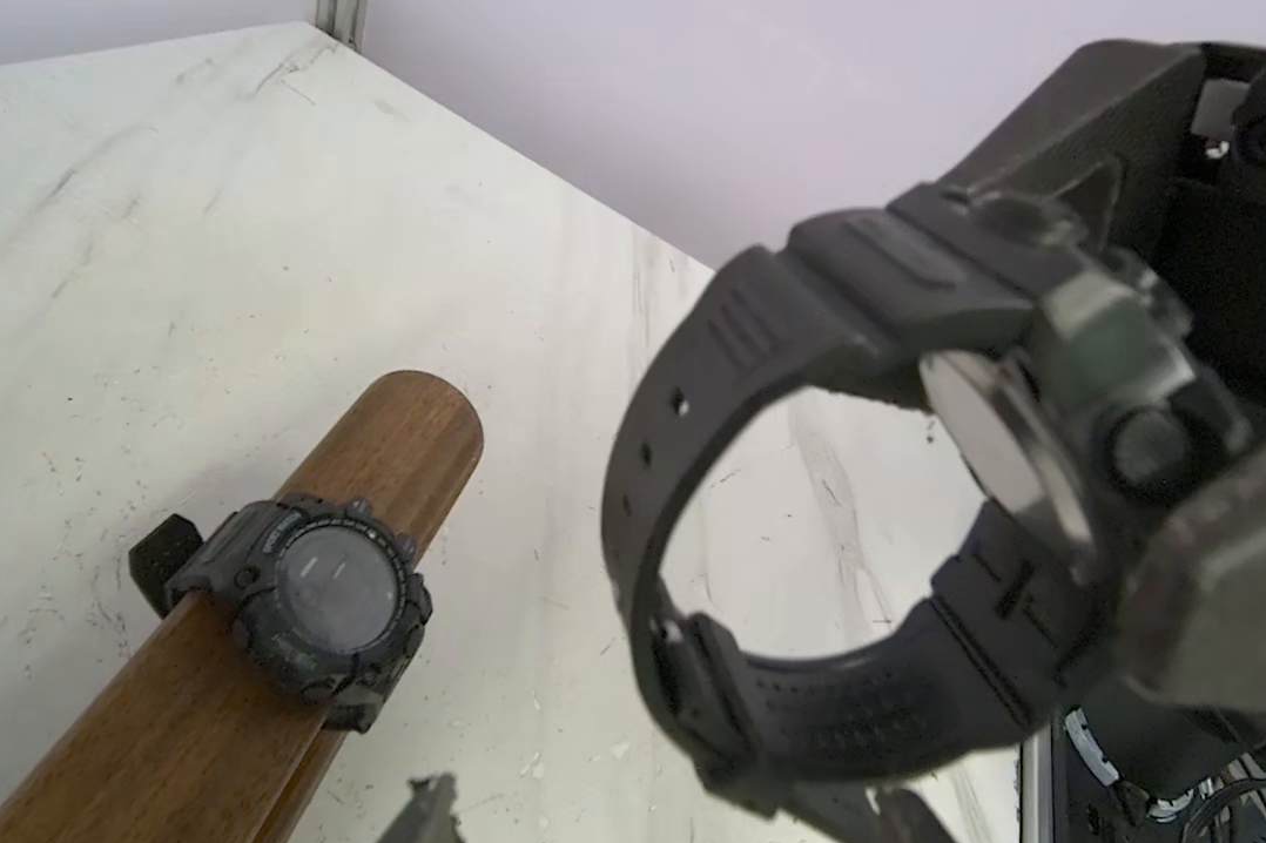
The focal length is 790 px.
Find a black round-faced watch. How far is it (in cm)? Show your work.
Pixel: (314, 582)
Edges: (229, 518), (407, 666)
Size in the image = sqrt((407 - 229)^2 + (666 - 518)^2) = 231 px
Real size: about 6.5 cm
Depth = focal length * real size / size in the image = 790 * 6.5 / 231 = 22.2 cm
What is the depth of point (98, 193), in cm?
44.7
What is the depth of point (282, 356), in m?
0.413
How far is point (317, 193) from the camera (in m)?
0.527
